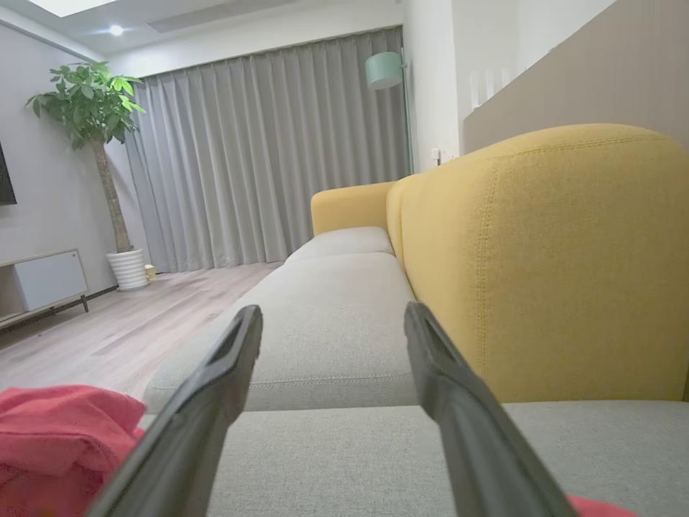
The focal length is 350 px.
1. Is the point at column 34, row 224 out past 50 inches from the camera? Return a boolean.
true
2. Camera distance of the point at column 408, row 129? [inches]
138.6 inches, roughly.
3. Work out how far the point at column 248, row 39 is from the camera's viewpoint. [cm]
Its depth is about 355.0 centimetres.
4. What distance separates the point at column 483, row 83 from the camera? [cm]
The depth is 164.5 centimetres.
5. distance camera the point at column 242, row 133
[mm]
Its depth is about 3736 millimetres.
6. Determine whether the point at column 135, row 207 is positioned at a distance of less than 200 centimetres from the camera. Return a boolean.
false
